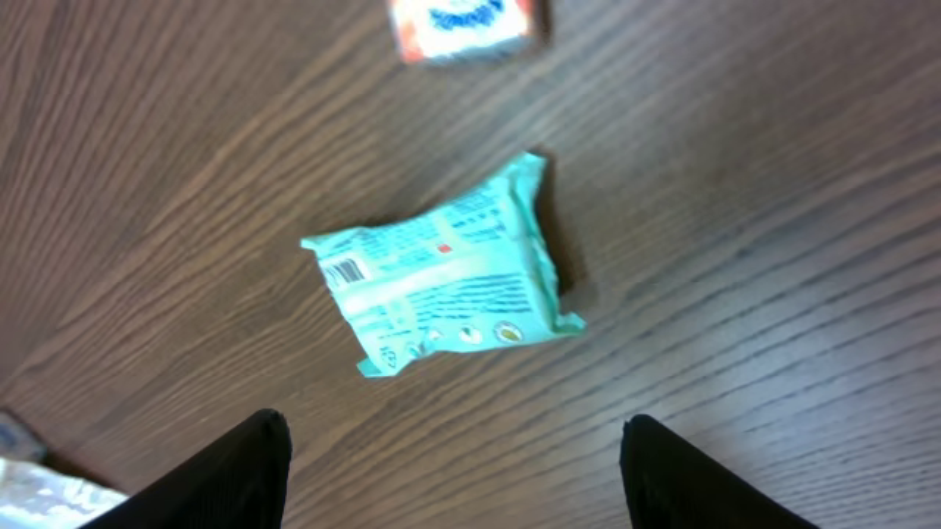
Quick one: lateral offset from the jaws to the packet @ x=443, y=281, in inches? 0.4 in left
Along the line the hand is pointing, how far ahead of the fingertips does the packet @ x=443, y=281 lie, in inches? 4.2 in
